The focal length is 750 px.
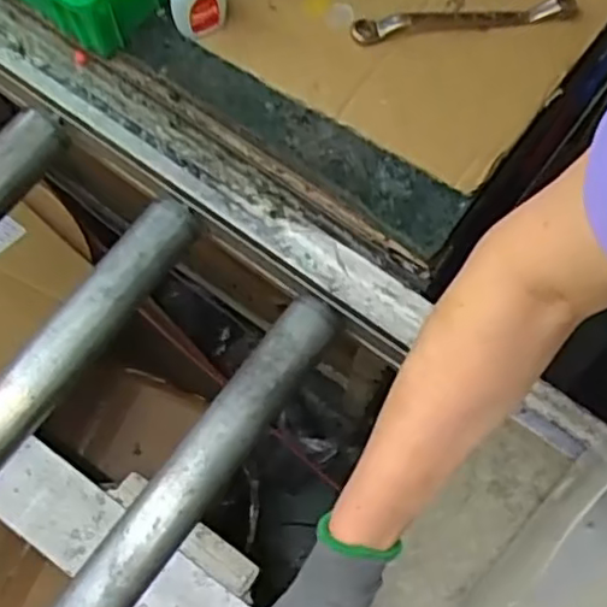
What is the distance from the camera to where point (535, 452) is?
54.5cm

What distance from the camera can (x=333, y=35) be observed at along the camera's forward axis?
652mm

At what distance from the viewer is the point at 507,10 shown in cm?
65.4

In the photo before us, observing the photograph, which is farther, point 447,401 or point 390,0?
point 390,0

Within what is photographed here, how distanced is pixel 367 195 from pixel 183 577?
422mm

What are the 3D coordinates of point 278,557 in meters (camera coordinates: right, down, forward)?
(-0.040, 0.413, 1.197)

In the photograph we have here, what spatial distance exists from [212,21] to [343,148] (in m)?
0.156

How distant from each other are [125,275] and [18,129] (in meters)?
0.168

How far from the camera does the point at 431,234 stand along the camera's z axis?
591 mm

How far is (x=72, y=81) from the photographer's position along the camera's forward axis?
668 mm

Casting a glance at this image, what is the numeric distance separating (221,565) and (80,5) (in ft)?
1.700

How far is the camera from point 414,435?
0.412m

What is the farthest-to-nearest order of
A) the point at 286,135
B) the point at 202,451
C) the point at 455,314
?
the point at 286,135, the point at 202,451, the point at 455,314

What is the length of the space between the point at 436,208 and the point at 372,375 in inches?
11.49

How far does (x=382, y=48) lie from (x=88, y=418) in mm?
608

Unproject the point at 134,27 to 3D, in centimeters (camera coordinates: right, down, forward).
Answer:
(-14.2, -23.2, 66.1)

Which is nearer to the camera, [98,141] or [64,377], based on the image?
[64,377]

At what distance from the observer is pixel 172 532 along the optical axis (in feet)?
1.814

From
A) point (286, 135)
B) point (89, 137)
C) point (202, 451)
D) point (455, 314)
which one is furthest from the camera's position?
point (89, 137)

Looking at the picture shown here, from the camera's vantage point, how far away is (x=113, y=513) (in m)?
0.763

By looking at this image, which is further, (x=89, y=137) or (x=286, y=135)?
(x=89, y=137)

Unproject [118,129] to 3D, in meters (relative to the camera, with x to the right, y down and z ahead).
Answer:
(-0.156, -0.146, 0.658)

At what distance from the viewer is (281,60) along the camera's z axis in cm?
64.3
